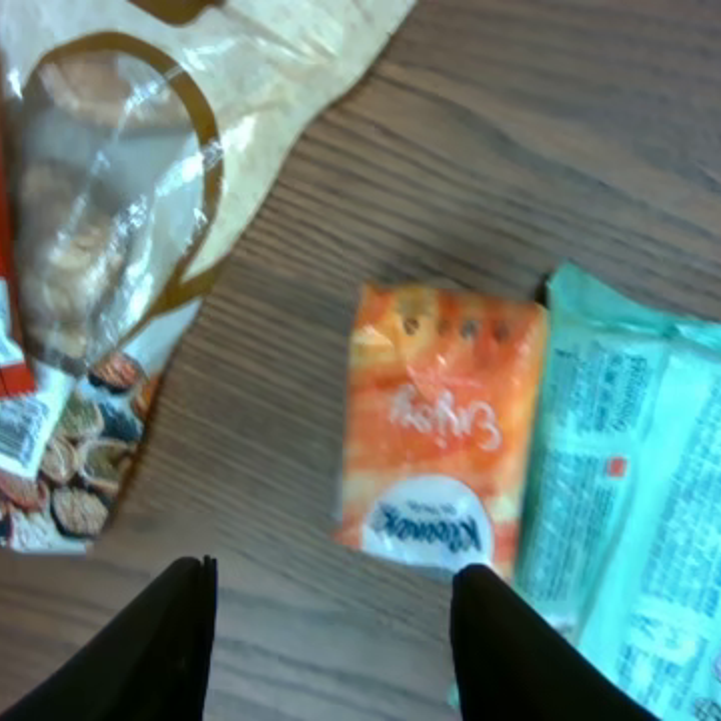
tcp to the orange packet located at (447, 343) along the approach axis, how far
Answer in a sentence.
The axial distance from the jaws to the orange packet located at (447, 343) is 8.6 centimetres.
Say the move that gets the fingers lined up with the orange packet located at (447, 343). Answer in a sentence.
To center the orange packet located at (447, 343) on the tool axis, the gripper moves 2.9 centimetres right and 0.4 centimetres up.
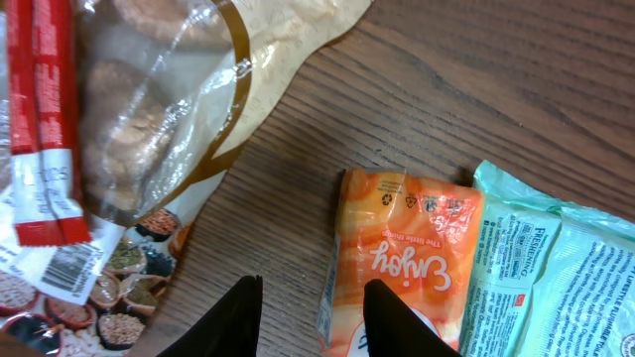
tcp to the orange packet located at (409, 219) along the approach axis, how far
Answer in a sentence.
The axial distance from the jaws to the orange packet located at (409, 219) is 3.1 centimetres.
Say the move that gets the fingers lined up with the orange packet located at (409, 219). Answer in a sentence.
To center the orange packet located at (409, 219) on the tool axis, the gripper moves 3.5 centimetres right and 0.7 centimetres up.
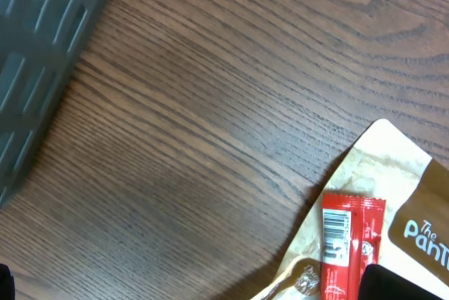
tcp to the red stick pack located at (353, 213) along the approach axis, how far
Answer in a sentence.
The axial distance from the jaws to the red stick pack located at (353, 213) is 9.1 centimetres.
